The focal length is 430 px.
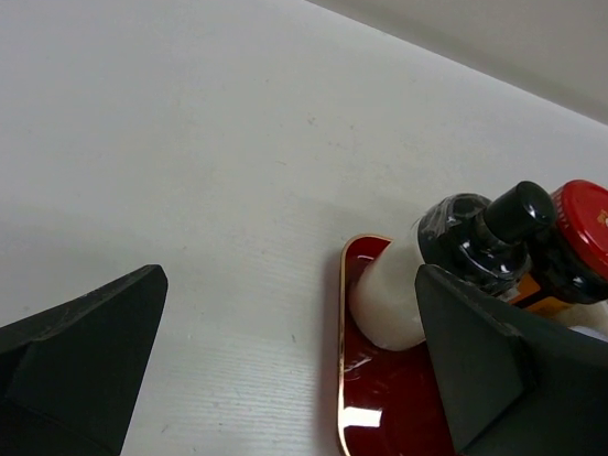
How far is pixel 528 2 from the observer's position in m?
0.537

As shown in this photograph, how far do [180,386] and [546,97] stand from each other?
2.192 feet

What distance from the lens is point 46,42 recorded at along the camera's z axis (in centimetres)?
33.5

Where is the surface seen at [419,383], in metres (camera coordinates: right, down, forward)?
(0.079, 0.107, 0.293)

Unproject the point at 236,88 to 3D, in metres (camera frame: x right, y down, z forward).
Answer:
(-0.061, -0.126, 0.386)

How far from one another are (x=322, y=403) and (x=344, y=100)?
29.4cm

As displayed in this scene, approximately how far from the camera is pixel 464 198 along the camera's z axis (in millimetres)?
237

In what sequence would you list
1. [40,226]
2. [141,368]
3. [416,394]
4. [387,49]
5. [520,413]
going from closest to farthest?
1. [520,413]
2. [141,368]
3. [40,226]
4. [416,394]
5. [387,49]

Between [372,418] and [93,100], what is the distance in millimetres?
300

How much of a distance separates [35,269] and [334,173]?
0.234 meters

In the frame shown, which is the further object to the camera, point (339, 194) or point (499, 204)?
point (339, 194)

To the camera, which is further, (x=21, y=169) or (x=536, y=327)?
(x=21, y=169)

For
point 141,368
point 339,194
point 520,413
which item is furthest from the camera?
point 339,194

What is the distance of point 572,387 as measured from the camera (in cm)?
6.3

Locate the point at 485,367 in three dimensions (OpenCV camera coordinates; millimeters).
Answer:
(40, 30, 94)

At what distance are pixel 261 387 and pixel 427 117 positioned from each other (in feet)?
1.150

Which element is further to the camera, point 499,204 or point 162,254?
point 162,254

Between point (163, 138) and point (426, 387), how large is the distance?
26.3 cm

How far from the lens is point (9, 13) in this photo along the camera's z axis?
13.23 inches

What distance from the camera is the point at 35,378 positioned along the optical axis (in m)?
0.080

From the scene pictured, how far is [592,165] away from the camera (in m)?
0.564

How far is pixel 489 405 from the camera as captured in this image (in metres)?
0.091

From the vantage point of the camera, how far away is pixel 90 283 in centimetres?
25.1
